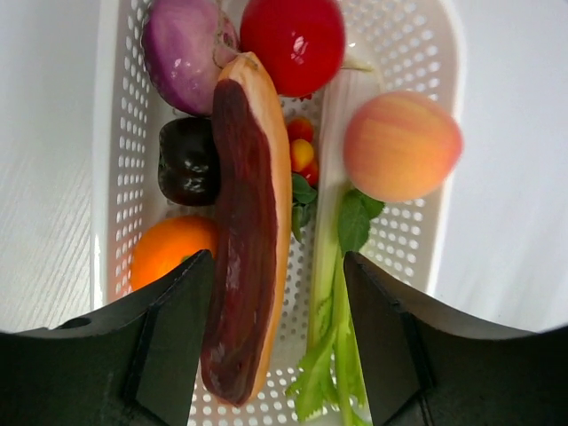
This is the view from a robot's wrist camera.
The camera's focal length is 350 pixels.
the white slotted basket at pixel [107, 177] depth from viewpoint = 195 millimetres
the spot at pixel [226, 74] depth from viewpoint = 201 millimetres
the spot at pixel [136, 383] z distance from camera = 71 millimetres
